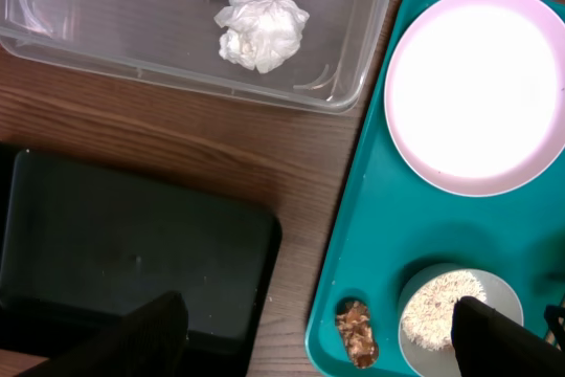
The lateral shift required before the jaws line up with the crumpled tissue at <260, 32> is 4.9 cm to the left.
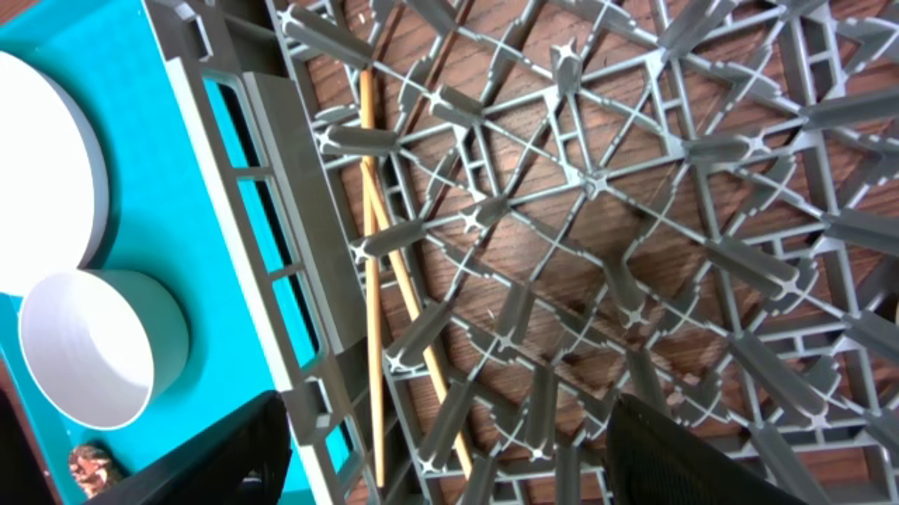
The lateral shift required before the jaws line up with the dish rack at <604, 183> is 8.6 cm to the right.
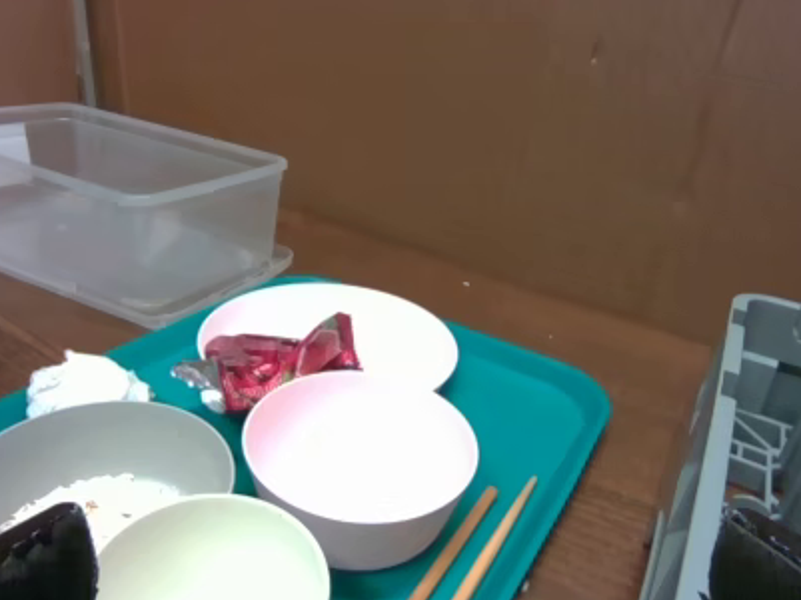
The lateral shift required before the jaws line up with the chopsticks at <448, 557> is 2.3 cm to the right.
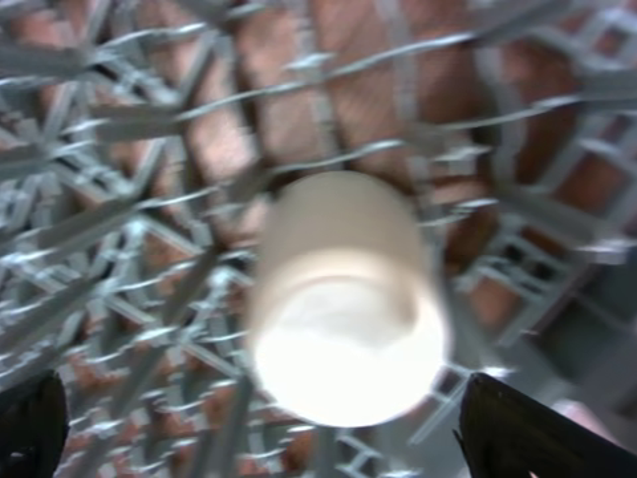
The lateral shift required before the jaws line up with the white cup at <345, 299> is 2.7 cm to the right.
